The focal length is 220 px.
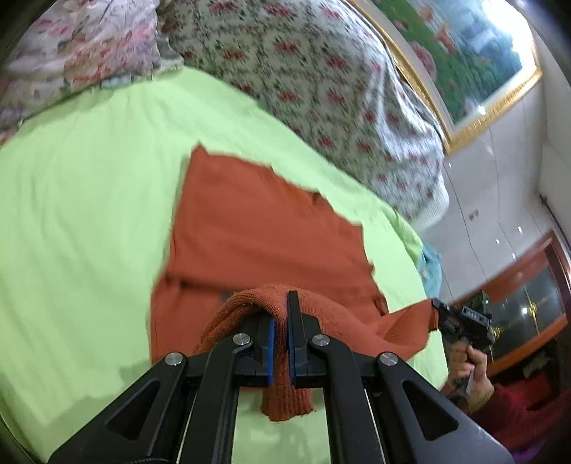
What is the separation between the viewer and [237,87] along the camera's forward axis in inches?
17.69

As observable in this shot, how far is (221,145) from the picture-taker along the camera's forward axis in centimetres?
39.2

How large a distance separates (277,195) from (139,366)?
0.374 m

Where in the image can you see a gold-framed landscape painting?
[464, 54]

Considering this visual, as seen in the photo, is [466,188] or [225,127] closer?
[225,127]

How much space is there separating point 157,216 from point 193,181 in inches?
3.05

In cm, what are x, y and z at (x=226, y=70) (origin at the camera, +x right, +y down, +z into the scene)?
(-14.0, -41.9, 41.1)

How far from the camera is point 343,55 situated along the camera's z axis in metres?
0.372

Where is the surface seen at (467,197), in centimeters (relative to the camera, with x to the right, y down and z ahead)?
(131.1, -29.7, 112.3)

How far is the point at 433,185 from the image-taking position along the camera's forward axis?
0.822 metres

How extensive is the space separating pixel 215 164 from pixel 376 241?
1.796 ft

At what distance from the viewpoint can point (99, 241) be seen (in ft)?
0.575

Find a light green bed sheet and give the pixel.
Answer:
[89, 214]

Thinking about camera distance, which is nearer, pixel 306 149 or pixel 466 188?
pixel 306 149

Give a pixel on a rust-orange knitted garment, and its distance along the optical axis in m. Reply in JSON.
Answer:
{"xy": [257, 228], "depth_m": 0.337}

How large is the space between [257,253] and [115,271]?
0.191m

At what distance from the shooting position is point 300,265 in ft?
1.230

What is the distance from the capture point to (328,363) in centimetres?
6.6

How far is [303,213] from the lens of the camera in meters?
0.471

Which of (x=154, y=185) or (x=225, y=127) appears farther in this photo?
(x=225, y=127)
